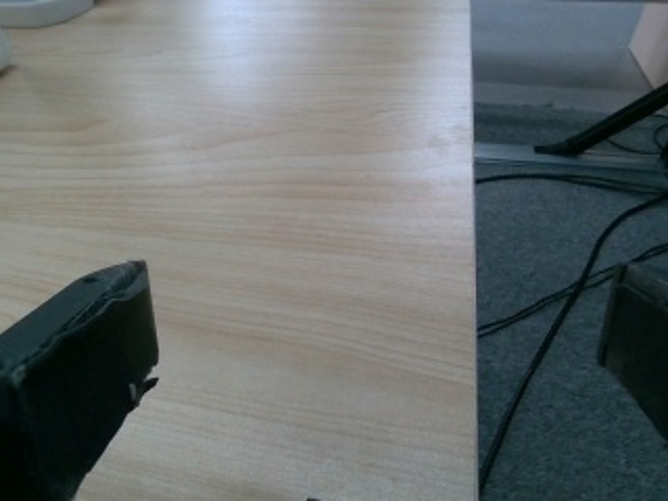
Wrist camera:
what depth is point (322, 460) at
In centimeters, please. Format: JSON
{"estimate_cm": 11.6}

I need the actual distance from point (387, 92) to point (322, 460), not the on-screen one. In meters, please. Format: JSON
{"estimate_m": 0.205}

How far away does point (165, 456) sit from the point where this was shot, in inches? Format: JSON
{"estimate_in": 4.7}

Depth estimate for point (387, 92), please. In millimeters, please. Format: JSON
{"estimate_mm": 259}

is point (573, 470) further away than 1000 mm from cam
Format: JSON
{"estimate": false}

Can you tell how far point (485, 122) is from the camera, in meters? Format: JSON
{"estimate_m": 1.442}

